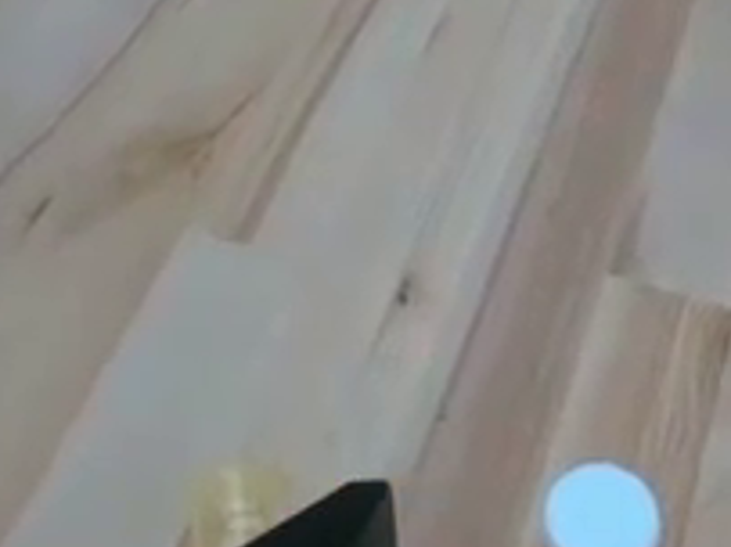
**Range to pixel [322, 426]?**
Close to 34.6 cm.

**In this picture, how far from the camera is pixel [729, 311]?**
It's about 36.3 cm away.

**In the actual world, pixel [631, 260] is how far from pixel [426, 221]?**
roughly 6.9 cm

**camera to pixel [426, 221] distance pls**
It's 38.7 cm away.

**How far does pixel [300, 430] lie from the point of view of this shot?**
About 34.6 cm.

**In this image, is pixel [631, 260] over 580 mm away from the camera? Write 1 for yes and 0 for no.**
0

